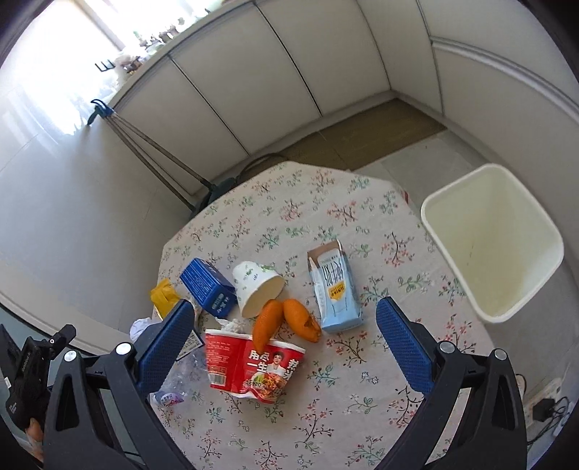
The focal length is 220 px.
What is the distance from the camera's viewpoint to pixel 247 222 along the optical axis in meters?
0.464

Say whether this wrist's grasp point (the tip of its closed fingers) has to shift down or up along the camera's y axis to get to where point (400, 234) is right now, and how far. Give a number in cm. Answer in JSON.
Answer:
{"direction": "up", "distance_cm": 4.4}

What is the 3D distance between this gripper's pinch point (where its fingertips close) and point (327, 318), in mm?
155

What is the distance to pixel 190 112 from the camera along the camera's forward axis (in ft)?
2.611

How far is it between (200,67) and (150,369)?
0.997m

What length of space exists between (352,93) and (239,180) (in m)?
0.702

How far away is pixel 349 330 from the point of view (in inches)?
10.48

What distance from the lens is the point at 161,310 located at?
41.0cm

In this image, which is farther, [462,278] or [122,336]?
[122,336]

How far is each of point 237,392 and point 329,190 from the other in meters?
0.381

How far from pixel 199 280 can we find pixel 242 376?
0.644ft

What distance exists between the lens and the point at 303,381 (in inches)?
9.98

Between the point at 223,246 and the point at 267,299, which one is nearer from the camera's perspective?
the point at 267,299

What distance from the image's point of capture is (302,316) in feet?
0.924

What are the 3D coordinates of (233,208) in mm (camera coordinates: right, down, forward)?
(-122, -73, 511)

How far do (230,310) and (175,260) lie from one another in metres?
0.265

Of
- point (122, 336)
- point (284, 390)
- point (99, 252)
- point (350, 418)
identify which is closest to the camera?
point (350, 418)

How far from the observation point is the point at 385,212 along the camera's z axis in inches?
12.97

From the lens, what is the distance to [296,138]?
1030 mm

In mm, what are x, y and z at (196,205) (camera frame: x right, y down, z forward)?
(-432, -164, 1016)

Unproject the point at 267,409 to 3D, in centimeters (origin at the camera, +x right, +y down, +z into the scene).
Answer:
(-2.6, 24.1, 24.9)

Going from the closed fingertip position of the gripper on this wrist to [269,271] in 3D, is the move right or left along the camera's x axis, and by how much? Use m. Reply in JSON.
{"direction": "left", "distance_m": 0.025}

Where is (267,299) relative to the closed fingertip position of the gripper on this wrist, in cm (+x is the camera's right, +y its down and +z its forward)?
(-2.9, 5.6, 20.5)

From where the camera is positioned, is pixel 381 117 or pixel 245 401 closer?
pixel 245 401

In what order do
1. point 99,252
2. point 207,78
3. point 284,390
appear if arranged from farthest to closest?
point 207,78, point 99,252, point 284,390

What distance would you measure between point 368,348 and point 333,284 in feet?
0.318

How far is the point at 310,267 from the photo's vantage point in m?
0.317
